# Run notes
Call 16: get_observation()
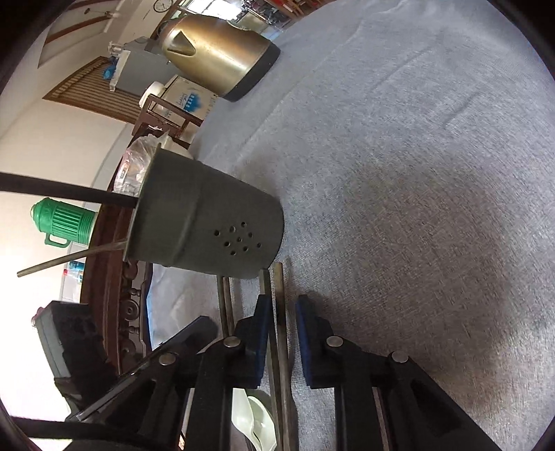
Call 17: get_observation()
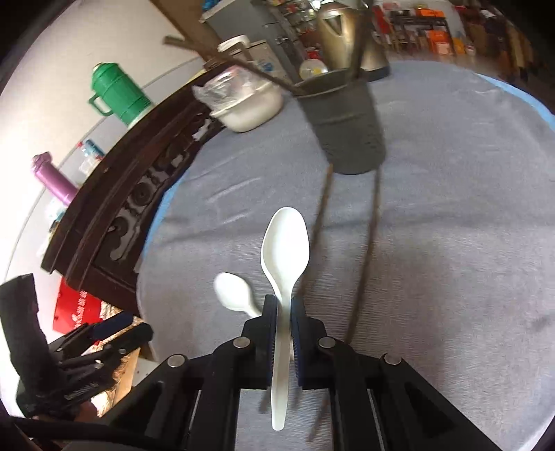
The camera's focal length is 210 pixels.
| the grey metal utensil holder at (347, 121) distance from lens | 0.16 meters. |
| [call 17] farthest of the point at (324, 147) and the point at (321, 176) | The point at (321, 176). |
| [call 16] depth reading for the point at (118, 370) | 0.33 meters. |
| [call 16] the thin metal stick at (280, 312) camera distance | 0.13 meters. |
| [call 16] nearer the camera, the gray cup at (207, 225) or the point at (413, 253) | The point at (413, 253). |
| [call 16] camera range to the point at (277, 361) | 0.12 meters. |
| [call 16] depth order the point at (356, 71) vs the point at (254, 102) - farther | The point at (254, 102). |
